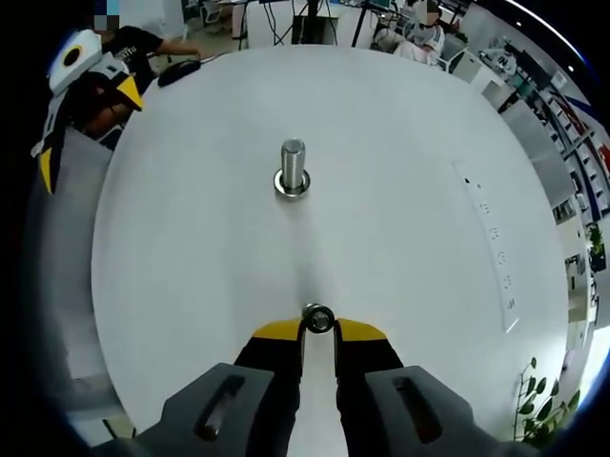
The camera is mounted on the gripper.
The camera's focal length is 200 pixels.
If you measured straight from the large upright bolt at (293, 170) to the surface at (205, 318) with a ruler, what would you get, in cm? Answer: 15.4
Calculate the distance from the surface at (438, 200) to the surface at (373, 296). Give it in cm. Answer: 15.4
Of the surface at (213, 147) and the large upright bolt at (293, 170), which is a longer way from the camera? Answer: surface at (213, 147)
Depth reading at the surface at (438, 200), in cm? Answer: 22.2
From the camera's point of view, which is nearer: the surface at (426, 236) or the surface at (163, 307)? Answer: surface at (163, 307)
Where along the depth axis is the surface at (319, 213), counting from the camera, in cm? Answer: 19.8
